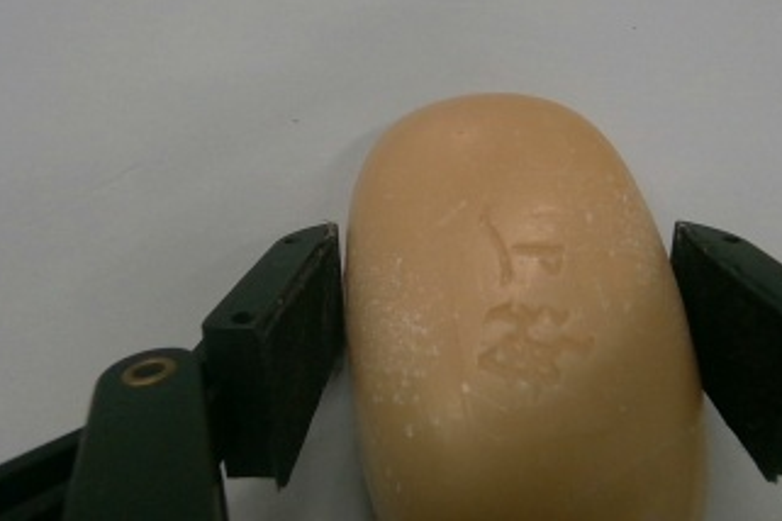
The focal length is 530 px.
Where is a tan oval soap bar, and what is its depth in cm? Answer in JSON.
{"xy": [527, 390], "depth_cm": 6.7}
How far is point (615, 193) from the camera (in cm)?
8.3
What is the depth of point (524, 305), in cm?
7.1
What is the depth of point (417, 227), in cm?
7.9
